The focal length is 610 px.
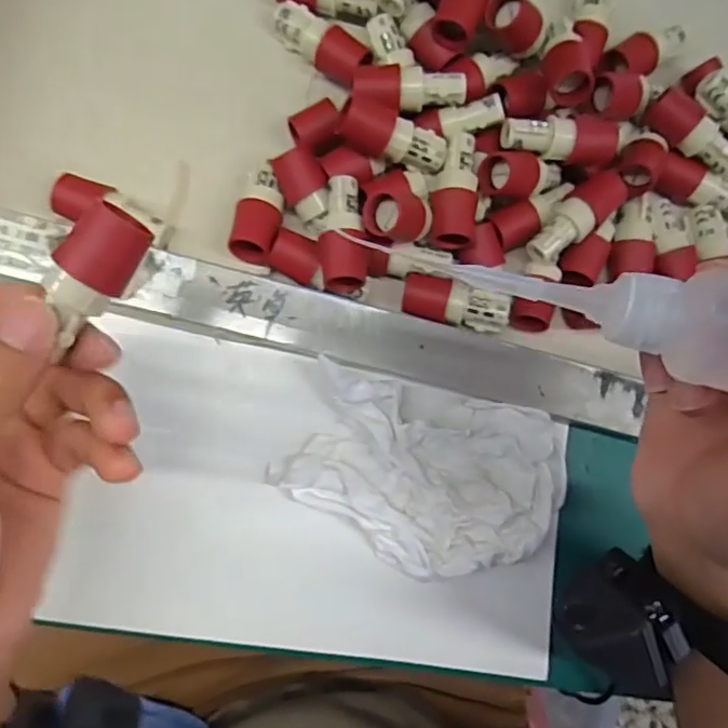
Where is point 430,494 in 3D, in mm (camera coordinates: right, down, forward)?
(33, 65, 304)

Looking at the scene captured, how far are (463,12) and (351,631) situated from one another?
1.015 ft

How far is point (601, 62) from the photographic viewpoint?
0.331 metres

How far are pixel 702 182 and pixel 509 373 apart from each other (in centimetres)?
15.2

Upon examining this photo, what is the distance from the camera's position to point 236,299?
0.946ft

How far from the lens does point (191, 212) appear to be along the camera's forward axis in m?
0.308

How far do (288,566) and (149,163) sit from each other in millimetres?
218

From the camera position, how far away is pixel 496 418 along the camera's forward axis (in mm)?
300

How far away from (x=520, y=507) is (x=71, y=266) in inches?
9.01

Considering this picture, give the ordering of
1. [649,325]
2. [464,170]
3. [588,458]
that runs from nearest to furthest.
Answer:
[649,325] → [464,170] → [588,458]

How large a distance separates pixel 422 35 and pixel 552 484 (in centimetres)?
23.6

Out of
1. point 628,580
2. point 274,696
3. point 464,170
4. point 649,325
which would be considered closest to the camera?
point 649,325

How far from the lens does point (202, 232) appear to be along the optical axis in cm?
30.6

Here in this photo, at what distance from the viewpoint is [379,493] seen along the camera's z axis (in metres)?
0.303

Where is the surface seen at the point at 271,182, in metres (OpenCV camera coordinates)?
(-0.045, -0.089, 0.295)

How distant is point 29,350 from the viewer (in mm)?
178

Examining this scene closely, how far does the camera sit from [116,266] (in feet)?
0.611

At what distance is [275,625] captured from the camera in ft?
0.995

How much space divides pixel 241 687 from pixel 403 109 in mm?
410

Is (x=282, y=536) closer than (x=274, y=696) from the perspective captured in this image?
Yes

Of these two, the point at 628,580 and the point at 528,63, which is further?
the point at 528,63

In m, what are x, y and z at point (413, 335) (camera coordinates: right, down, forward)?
(0.024, -0.014, 0.297)

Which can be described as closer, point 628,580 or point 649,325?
point 649,325
